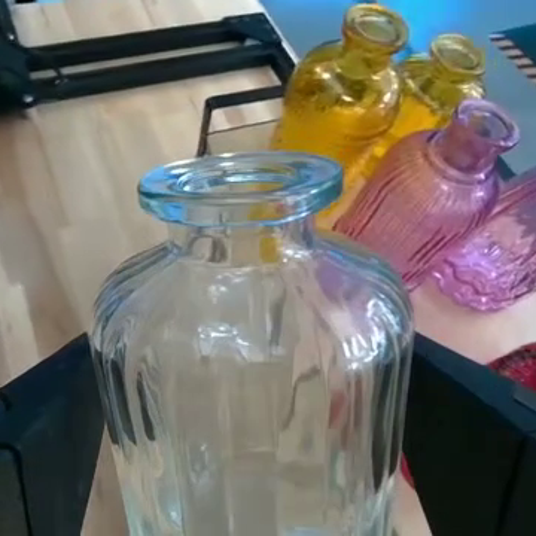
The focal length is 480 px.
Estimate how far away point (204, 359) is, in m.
0.070
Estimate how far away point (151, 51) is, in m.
0.610
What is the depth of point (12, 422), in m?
0.065
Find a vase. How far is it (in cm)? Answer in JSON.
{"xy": [252, 340], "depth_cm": 7.0}
